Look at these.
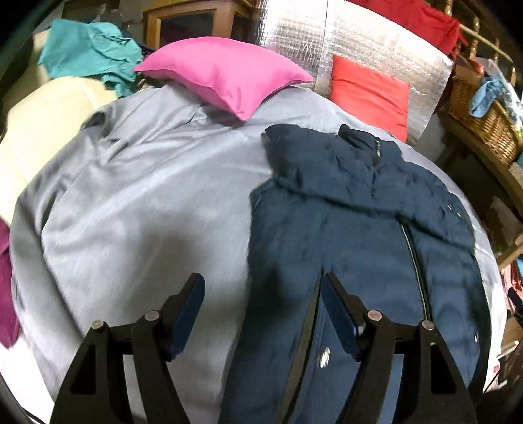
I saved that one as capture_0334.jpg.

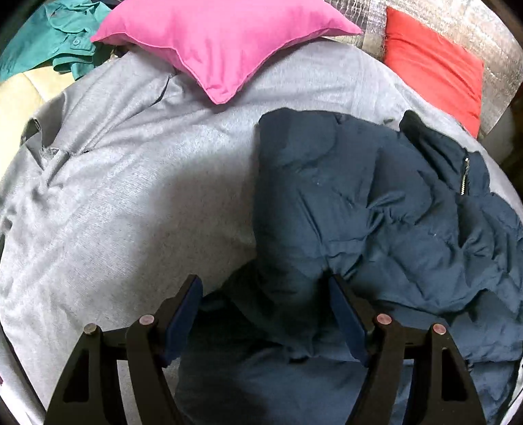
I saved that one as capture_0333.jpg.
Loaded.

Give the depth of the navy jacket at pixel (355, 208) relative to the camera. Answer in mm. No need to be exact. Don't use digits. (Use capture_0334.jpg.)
two hundred fifty-four millimetres
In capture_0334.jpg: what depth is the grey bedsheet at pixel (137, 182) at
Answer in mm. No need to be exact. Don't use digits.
two hundred fifty-six millimetres
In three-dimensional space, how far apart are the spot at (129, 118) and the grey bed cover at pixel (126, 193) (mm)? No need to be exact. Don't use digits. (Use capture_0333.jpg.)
one hundred sixty-nine millimetres
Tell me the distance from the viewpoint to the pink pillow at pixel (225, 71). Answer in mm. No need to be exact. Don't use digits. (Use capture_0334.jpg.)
three hundred thirty-three millimetres
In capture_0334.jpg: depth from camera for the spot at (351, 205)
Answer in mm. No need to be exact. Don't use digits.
two hundred fifty-one millimetres
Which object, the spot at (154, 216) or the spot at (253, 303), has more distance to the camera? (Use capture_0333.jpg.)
the spot at (154, 216)
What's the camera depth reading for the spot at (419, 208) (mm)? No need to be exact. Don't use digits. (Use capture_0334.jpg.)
two hundred forty-four millimetres
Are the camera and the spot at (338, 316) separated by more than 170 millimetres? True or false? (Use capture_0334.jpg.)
false
